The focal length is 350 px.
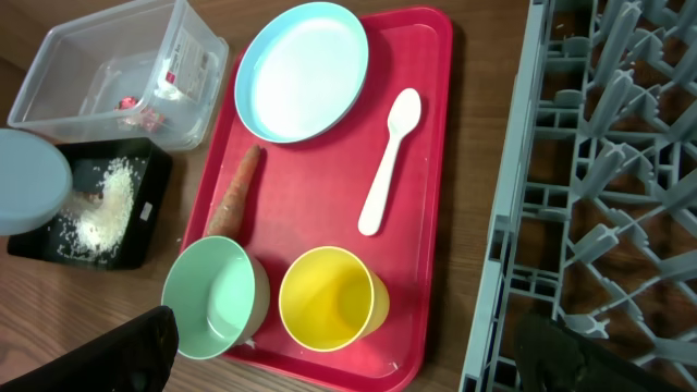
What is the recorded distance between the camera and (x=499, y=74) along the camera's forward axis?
35.7 cm

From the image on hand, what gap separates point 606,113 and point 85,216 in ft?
2.193

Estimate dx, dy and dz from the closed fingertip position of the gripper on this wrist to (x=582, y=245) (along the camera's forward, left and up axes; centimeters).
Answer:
(15.6, -17.0, -0.1)

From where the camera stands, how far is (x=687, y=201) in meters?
0.241

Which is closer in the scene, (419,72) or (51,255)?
(419,72)

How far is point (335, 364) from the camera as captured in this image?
32.6 centimetres

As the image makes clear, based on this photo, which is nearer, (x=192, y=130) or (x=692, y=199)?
(x=692, y=199)

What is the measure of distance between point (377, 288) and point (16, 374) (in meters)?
0.561

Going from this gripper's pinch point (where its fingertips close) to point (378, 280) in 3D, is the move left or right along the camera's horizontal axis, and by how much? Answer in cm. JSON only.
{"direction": "right", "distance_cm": 2.9}

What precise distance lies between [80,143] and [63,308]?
0.249 metres

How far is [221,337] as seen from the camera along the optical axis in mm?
381

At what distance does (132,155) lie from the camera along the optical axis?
53.9cm

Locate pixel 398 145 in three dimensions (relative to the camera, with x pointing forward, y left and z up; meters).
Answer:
(0.363, -0.054, 0.051)

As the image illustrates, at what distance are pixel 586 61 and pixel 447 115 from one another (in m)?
0.126

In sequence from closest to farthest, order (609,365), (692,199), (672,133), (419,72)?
(609,365) → (692,199) → (672,133) → (419,72)

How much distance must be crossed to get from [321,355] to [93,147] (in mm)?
488

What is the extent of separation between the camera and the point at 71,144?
55.8cm

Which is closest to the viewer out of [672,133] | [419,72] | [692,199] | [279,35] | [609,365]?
[609,365]

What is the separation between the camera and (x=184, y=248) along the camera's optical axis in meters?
0.428

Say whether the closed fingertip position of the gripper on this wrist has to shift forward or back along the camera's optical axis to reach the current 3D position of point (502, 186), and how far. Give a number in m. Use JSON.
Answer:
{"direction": "forward", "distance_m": 0.128}

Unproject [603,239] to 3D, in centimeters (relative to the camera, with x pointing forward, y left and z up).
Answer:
(21.5, -15.9, -2.7)

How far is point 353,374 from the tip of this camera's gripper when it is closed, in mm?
256

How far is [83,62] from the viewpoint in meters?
0.624

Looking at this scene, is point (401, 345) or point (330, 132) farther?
point (330, 132)

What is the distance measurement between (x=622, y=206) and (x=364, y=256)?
0.218m

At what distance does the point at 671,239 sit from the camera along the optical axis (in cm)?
25.9

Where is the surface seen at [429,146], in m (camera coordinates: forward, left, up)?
(0.359, -0.086, 0.049)
